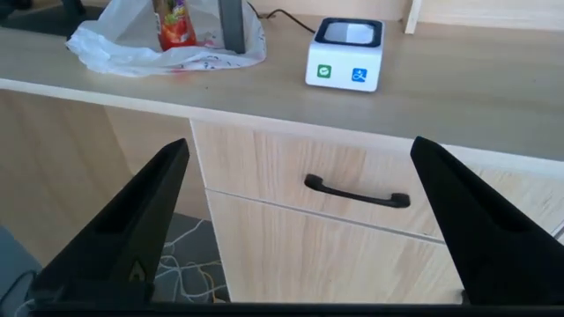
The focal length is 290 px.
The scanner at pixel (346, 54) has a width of 8.8 centimetres.
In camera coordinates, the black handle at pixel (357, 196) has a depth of 35.6 centimetres.
